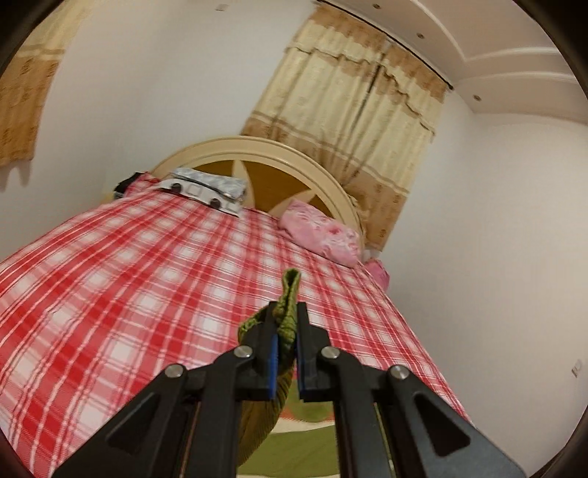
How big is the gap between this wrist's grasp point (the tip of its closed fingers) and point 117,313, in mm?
432

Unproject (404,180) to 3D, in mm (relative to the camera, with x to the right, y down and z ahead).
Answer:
(1022, -616, 1697)

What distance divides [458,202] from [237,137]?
77.31 inches

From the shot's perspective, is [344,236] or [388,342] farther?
[344,236]

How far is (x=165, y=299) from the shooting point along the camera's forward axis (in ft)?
1.56

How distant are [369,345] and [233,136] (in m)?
1.53

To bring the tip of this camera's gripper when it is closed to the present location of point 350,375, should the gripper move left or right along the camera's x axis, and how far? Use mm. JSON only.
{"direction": "right", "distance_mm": 20}

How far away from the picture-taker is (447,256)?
1.59m

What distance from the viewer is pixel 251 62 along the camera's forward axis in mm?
1247

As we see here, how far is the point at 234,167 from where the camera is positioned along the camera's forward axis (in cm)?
151.4

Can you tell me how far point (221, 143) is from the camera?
1441 mm

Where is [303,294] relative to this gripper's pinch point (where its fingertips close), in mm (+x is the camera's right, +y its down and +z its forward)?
(61, 123, 674)

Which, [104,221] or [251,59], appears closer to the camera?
[104,221]

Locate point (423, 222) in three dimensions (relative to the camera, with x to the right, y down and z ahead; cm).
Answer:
(133.7, -28.0, 188.5)

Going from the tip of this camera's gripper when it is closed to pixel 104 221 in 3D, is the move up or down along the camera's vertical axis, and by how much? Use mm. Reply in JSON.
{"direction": "up", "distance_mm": 141}

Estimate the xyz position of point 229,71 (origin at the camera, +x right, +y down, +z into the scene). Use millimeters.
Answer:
(-440, -1365, 1254)

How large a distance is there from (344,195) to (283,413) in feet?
5.22

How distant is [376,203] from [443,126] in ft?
3.65

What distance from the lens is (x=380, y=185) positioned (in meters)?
1.72

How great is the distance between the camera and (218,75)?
1.26 metres

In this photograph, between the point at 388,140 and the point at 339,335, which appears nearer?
the point at 339,335

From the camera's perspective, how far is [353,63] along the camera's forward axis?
1.26m

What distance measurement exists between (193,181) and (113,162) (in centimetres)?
94.8

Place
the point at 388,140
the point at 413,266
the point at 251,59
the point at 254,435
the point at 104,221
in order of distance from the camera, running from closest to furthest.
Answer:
1. the point at 254,435
2. the point at 104,221
3. the point at 251,59
4. the point at 388,140
5. the point at 413,266

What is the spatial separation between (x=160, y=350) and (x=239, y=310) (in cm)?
25.9

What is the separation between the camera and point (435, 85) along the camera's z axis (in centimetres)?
131.0

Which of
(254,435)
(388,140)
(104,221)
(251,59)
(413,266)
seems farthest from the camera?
(413,266)
